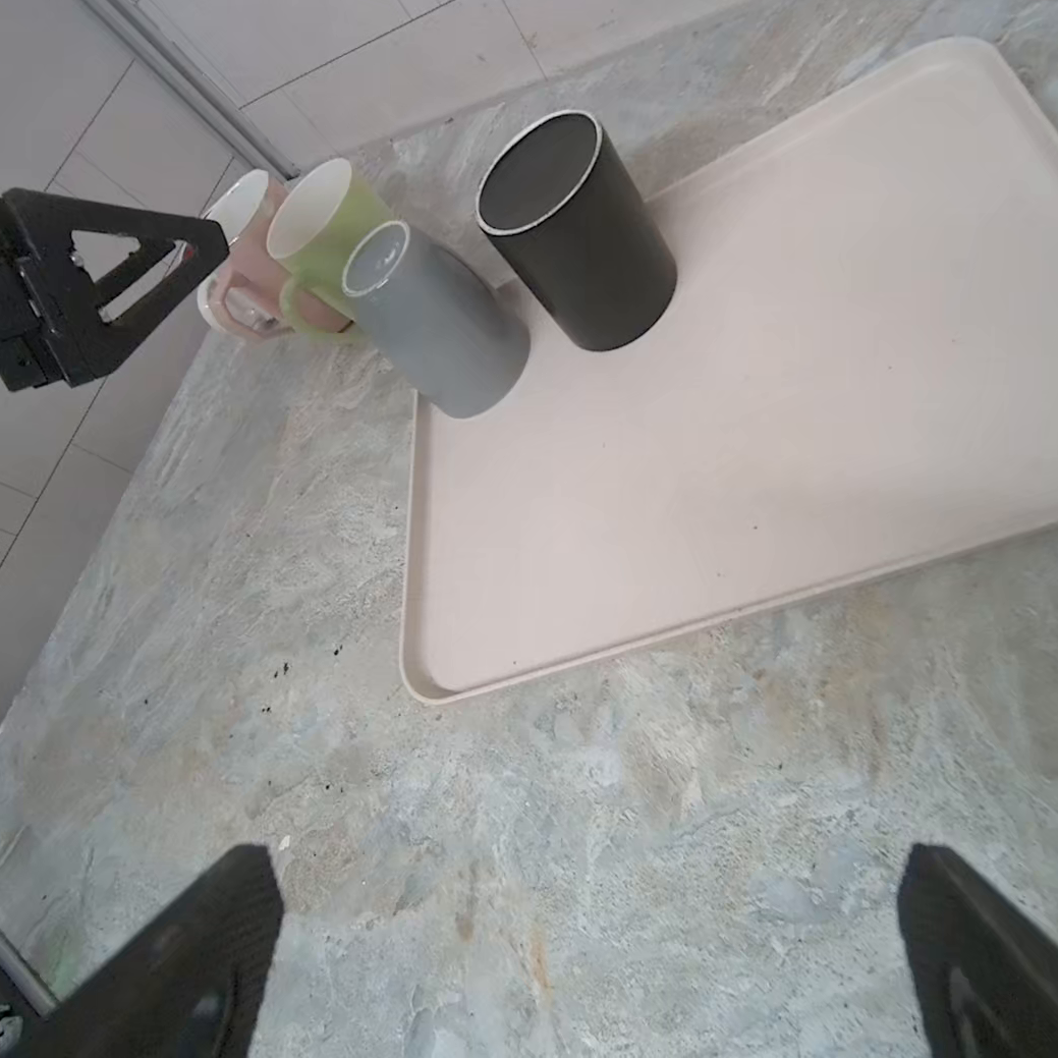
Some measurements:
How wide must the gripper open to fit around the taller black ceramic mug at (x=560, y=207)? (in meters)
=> 0.08
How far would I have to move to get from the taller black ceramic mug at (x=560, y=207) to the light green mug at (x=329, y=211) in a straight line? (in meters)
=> 0.24
